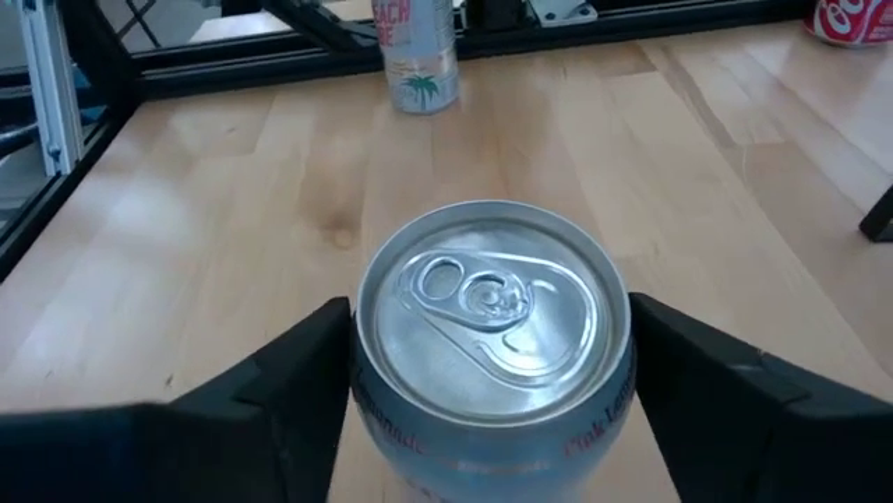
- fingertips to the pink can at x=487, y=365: 2.4 centimetres
